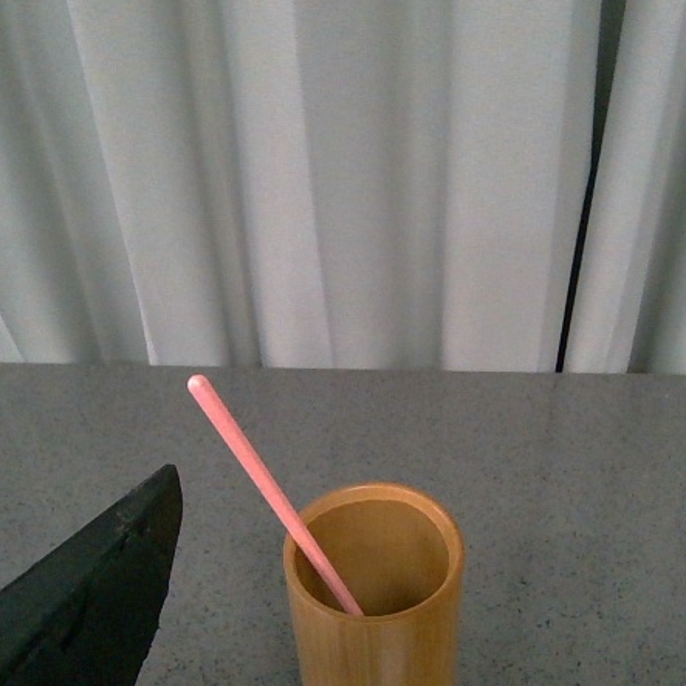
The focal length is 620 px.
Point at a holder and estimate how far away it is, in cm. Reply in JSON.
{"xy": [375, 601], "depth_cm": 34.4}
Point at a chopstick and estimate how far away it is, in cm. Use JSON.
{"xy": [265, 487], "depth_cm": 26.4}
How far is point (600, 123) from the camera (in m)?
0.557
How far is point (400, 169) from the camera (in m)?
0.573
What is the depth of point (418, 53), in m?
0.526
